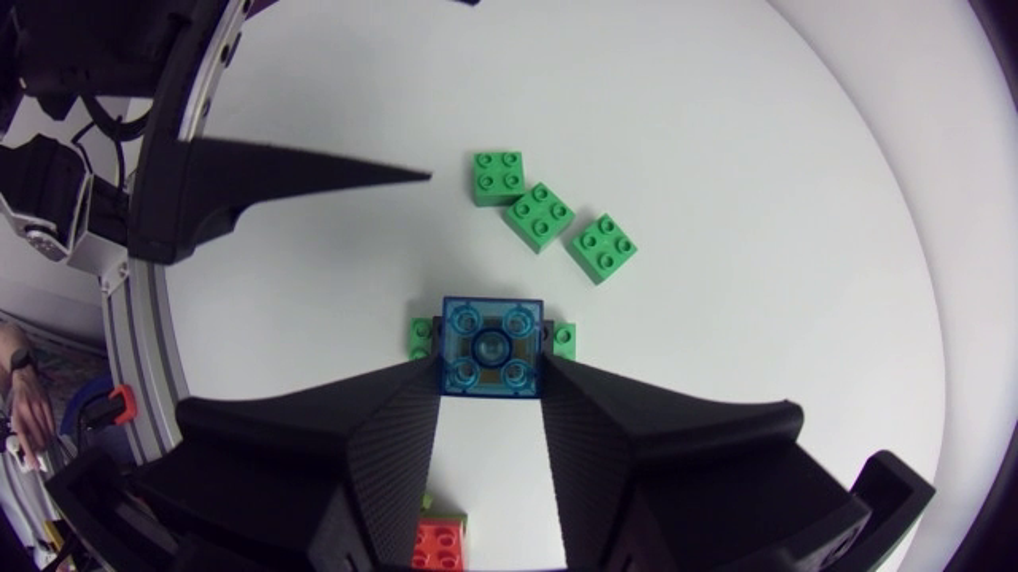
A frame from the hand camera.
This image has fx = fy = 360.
### Is the 8 cm finger gap wide enough to fit the green brick at (538, 215)?
yes

### From what you can see, is the translucent blue brick at (489, 324) too wide to fit between fingers opened to 1.7 cm?
yes

### To get to the translucent blue brick at (489, 324), does the green brick at (538, 215) need to travel up or down in the frame?
down

### Relative to the camera, is the translucent blue brick at (489, 324) closer or farther than the green brick at (538, 215)?
closer

